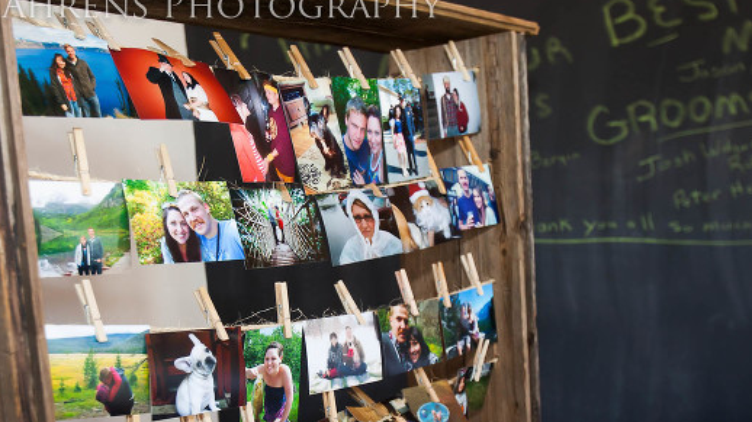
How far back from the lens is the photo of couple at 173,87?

I'd say 1.41 metres.

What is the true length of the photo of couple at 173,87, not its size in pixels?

About 0.15 metres, I think.

